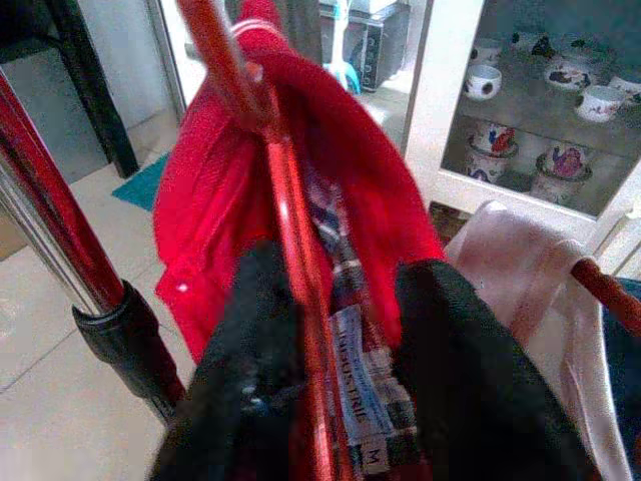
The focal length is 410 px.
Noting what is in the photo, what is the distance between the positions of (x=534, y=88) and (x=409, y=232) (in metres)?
0.577

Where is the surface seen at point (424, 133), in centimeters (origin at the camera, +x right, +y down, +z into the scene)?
(15.2, -15.0, 60.1)

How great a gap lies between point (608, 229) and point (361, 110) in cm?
62.4

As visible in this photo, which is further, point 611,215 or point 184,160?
point 611,215

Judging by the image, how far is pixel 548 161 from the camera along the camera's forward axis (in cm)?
70.0

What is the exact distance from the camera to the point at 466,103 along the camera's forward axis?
1.929 ft

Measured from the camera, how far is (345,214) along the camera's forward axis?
139mm

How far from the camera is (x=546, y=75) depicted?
1.934 ft

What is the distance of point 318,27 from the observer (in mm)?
867

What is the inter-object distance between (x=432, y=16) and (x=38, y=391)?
1.020 m

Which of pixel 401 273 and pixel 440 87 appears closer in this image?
pixel 401 273

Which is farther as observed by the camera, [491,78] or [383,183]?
[491,78]

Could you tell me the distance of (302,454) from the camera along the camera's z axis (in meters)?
0.067

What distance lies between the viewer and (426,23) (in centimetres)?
50.8

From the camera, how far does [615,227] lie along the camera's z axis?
22.63 inches

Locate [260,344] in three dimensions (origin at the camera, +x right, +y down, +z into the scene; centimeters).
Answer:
(-1.0, 1.7, 6.4)

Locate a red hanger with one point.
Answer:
[285, 200]

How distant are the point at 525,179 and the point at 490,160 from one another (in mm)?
84
